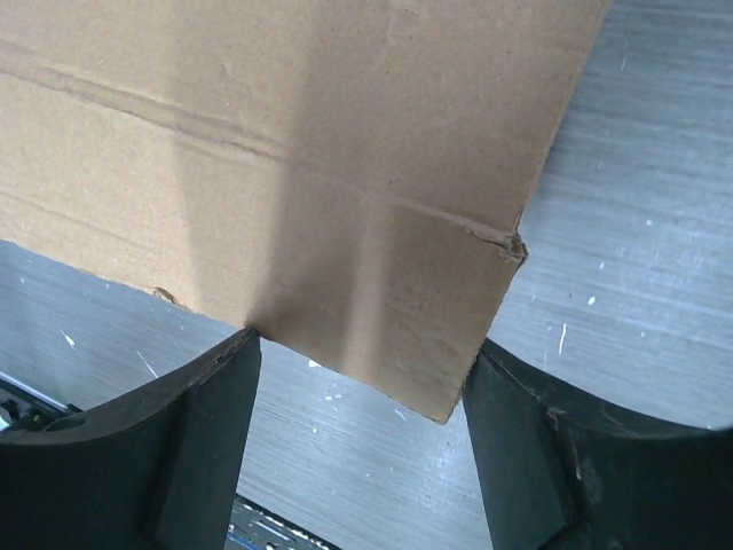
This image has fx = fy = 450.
How distant is the box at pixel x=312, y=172 from the gripper fingertips? Reply in plain English. -> Distance is 6.1 cm.
